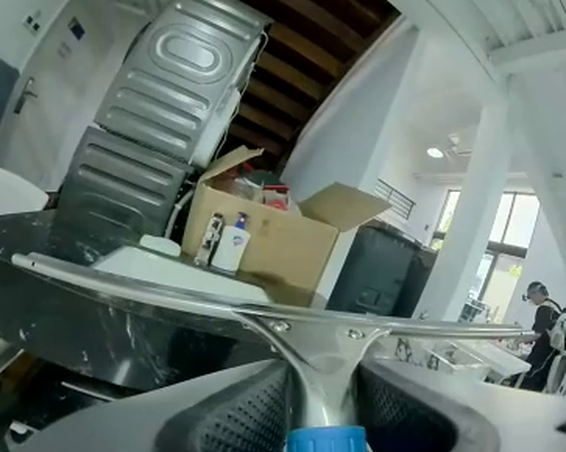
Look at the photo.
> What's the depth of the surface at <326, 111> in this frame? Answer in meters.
~2.436 m
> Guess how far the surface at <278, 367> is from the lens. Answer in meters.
~0.094 m
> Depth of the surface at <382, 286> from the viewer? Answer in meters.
~1.488 m
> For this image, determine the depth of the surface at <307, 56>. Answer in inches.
~71.1 in
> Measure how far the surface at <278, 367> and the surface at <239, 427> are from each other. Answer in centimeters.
~3.1 cm
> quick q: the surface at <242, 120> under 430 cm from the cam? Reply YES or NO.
YES
